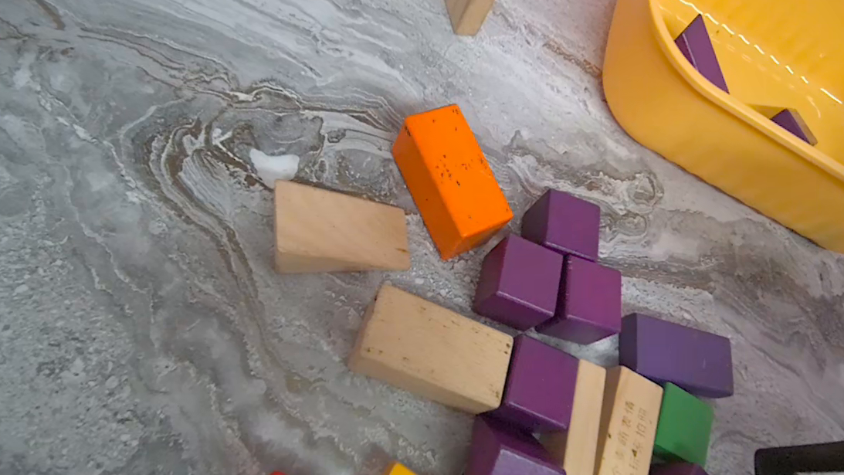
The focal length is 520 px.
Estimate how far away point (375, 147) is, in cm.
25.9
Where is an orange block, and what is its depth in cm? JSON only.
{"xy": [436, 150], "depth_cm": 23.6}
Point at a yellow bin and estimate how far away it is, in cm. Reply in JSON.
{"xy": [818, 50], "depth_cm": 38.6}
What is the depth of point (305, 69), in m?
0.259
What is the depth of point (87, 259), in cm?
19.9
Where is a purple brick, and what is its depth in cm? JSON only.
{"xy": [668, 353], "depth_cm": 26.4}
